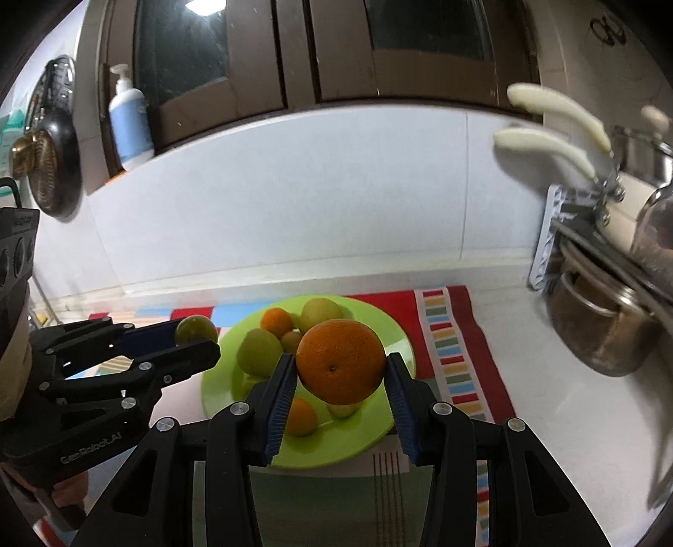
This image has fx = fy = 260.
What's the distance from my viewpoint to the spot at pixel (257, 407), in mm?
81mm.
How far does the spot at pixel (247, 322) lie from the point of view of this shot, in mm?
311mm.
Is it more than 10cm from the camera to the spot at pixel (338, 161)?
Yes.
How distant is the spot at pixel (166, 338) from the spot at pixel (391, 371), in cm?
13.9cm.
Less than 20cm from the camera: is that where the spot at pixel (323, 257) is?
No.
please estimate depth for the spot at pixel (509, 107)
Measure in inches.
10.1in.
